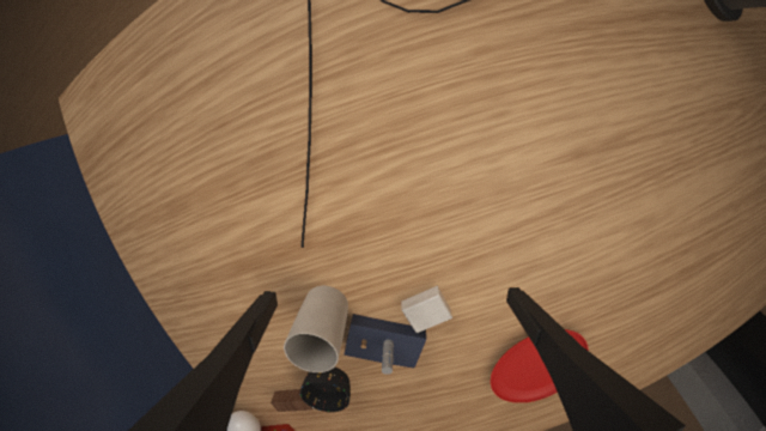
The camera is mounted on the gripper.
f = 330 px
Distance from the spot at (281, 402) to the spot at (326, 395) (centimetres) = 6 centimeters
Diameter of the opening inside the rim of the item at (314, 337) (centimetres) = 5 centimeters
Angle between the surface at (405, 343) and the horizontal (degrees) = 1°
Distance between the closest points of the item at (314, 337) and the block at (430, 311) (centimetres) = 6 centimeters
